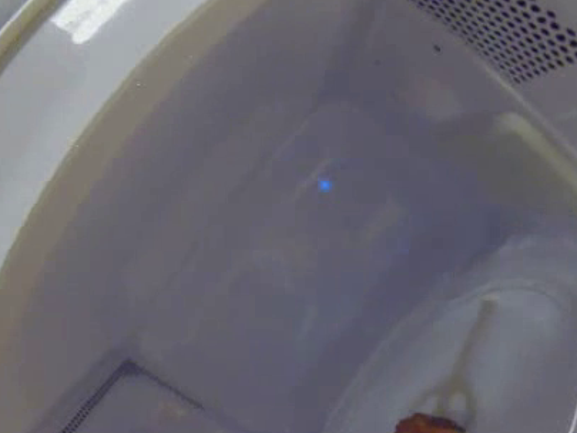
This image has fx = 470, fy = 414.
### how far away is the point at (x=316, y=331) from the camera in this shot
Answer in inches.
About 12.4 inches.

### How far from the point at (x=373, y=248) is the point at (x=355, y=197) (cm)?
Looks like 4.2 centimeters.

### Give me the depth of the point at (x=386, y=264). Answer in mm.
Close to 307 millimeters.

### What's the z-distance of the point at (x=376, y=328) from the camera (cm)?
Maybe 31.4 centimeters.

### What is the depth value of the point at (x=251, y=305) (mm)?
312 millimeters, roughly.

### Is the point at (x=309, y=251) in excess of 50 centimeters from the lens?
nope

